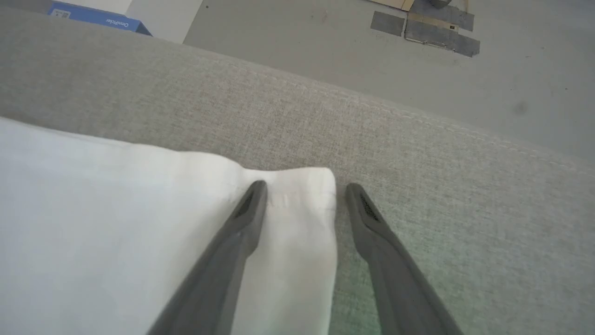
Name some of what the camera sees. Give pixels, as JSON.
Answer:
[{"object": "blue box", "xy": [93, 16]}, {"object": "garment", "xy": [139, 223]}]

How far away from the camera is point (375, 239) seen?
3.06 inches
